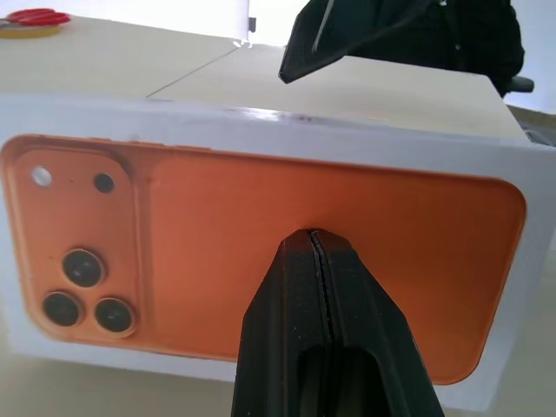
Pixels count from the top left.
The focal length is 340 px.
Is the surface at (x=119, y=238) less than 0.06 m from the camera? no
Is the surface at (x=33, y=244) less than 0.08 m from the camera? no
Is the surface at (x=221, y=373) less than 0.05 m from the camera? no
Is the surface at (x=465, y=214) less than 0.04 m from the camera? no
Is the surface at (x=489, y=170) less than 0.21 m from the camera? yes
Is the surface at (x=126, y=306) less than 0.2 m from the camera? yes
